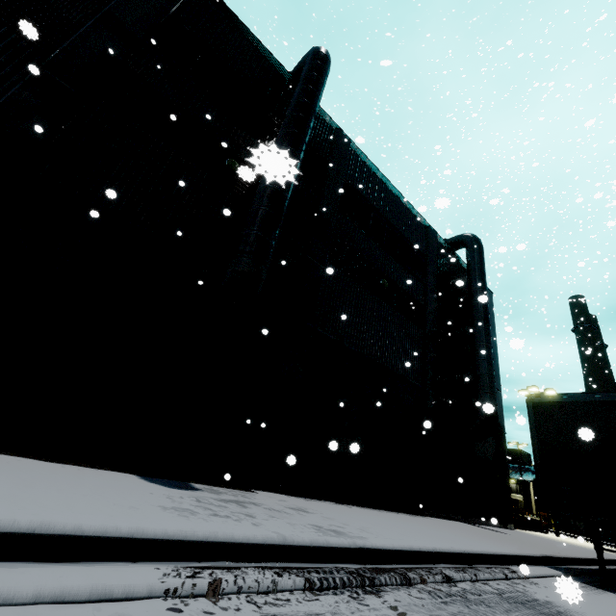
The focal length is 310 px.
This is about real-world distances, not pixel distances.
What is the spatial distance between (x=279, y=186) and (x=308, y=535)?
7787 mm

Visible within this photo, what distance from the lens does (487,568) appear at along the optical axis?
5.31 m

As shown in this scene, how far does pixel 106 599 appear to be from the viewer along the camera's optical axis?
193cm

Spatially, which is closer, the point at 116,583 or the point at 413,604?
the point at 116,583

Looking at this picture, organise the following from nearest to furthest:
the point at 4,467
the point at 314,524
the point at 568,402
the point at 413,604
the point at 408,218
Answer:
1. the point at 413,604
2. the point at 4,467
3. the point at 314,524
4. the point at 568,402
5. the point at 408,218

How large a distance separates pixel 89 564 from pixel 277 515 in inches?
120

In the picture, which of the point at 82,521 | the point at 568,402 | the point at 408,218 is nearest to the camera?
the point at 82,521

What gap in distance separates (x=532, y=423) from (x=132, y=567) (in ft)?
31.8

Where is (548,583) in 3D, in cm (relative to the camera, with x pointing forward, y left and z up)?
(563, -439, -504)

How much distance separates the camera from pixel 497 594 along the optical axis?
4145 millimetres

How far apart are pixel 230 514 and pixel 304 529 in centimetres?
99

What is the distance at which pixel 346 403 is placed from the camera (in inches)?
425

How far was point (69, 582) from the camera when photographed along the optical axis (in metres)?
1.90

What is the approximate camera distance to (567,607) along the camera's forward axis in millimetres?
4242

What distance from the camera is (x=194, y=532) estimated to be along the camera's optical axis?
106 inches

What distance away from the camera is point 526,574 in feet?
18.1

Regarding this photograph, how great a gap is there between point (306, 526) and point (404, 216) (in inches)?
639

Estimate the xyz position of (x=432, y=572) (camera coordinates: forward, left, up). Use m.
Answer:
(4.18, -1.69, -3.58)

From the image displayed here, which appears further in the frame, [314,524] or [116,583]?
[314,524]

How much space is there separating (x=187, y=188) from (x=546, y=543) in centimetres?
1802

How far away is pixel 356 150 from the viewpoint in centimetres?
1522

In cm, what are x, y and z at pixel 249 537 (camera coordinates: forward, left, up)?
(299, 56, -223)

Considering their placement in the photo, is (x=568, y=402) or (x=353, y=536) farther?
(x=568, y=402)
